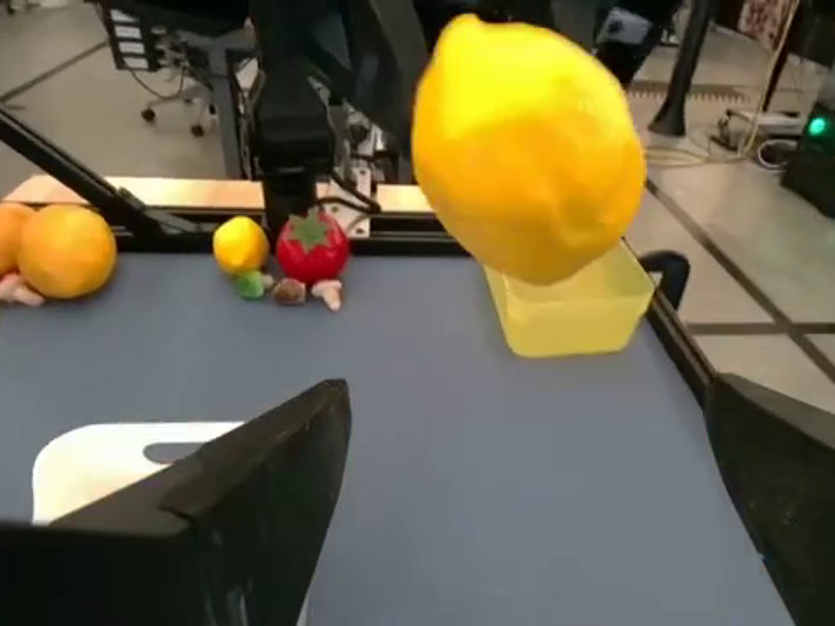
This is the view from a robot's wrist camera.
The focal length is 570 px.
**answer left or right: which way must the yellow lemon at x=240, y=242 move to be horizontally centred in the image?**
right

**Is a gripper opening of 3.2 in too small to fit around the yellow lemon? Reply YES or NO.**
NO

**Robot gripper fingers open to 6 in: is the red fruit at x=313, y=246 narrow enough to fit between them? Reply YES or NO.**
YES

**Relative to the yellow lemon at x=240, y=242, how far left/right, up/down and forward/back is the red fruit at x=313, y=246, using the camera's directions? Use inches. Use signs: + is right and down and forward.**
2.8, 0.2, -0.2

